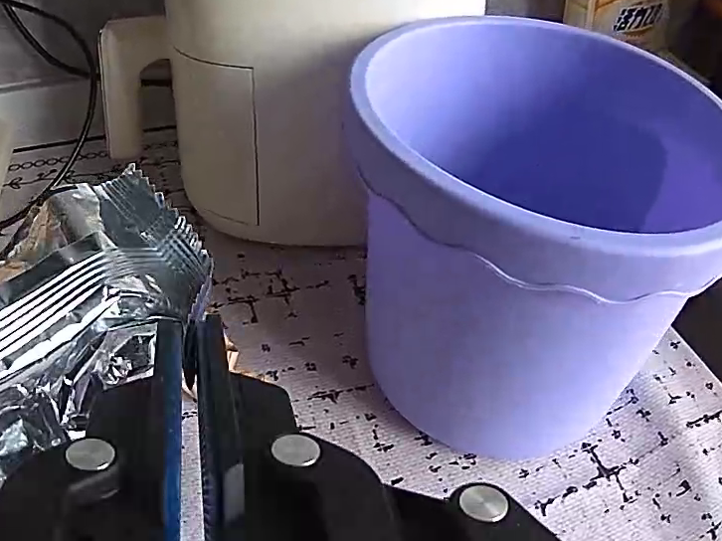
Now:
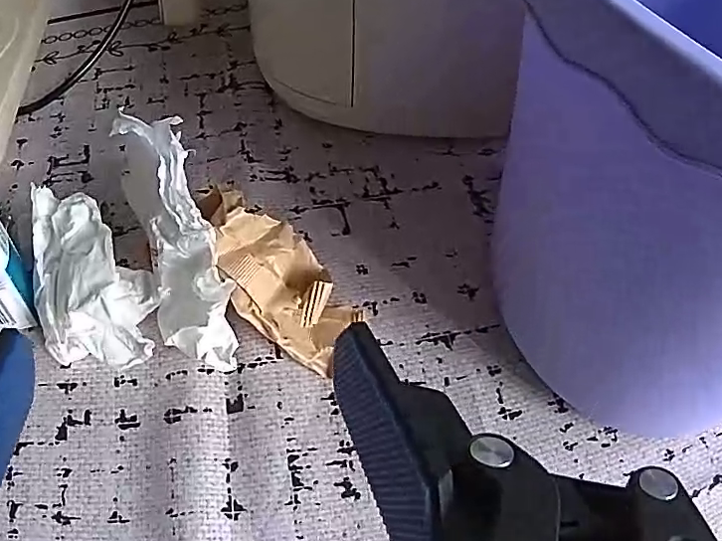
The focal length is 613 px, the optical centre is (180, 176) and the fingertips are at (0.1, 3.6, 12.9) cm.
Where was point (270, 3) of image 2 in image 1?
[194, 146]
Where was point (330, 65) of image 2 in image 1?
[240, 194]
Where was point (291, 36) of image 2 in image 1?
[210, 172]
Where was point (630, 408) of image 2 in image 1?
[473, 434]
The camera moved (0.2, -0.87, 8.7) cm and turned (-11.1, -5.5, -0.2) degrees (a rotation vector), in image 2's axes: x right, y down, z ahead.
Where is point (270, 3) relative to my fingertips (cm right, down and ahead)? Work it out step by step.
In image 1: (194, 146)
Lens distortion: too large to triangulate
Depth ≈ 30.0 cm
Right of the camera ≈ 4.6 cm
Down from the camera ≈ -8.8 cm
From the fingertips = (right, down, depth) − fingertips = (4.6, -8.8, 30.0) − (0.1, 3.6, 12.9) = (4.5, -12.4, 17.1) cm
Would closing now pinch that exact spot? no
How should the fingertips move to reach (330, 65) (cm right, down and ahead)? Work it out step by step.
In image 1: (240, 194)
Lens distortion: too large to triangulate
Depth ≈ 28.9 cm
Right of the camera ≈ 7.3 cm
Down from the camera ≈ -5.4 cm
From the fingertips = (right, down, depth) − fingertips = (7.3, -5.4, 28.9) − (0.1, 3.6, 12.9) = (7.2, -9.0, 16.0) cm
Would closing now pinch that exact spot? no
